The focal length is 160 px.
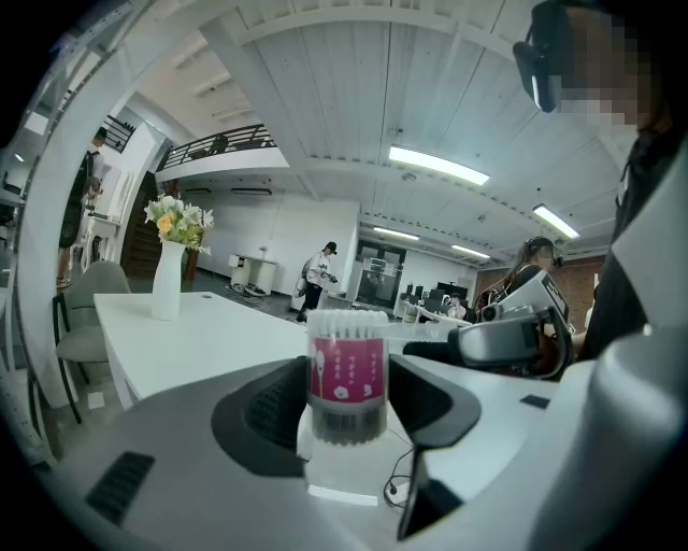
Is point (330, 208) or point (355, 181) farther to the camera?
point (330, 208)

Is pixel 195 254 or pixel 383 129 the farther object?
pixel 195 254

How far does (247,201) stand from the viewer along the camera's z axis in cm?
369.5

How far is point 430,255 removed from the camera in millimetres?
5063

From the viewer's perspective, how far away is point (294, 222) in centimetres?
358.4

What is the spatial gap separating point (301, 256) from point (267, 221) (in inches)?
51.65

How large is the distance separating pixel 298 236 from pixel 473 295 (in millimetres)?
6042

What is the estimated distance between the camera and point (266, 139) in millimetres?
2701

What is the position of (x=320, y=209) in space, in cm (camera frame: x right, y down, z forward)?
(-54.6, -159.6, 355.7)

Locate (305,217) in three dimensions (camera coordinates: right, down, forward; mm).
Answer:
(-895, -1399, 3569)

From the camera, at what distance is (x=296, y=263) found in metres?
3.535

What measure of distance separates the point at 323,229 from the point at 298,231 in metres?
0.578

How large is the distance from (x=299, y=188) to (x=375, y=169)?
2.025m

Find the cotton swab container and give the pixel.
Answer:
[347, 370]

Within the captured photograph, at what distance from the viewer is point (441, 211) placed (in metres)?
3.005

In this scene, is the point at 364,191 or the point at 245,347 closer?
the point at 245,347

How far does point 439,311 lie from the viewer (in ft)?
9.093

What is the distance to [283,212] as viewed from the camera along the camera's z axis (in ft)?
11.859
